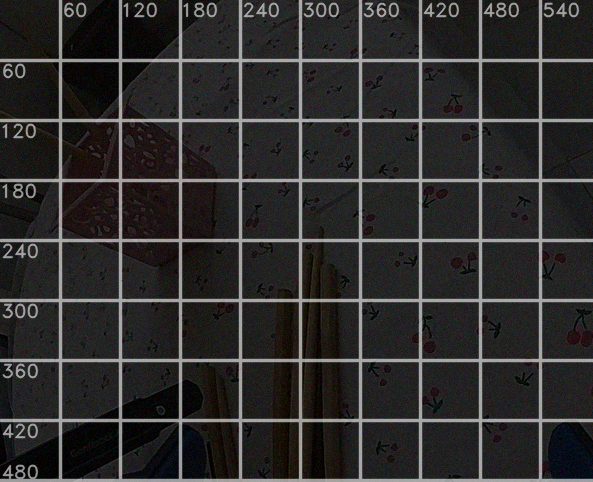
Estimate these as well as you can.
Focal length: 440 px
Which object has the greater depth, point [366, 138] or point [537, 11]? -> Point [537, 11].
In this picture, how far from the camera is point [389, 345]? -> Around 21.1 cm.
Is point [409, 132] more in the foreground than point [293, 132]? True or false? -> True.
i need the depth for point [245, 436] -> Around 23.9 cm.
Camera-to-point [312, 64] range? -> Around 34.1 cm.
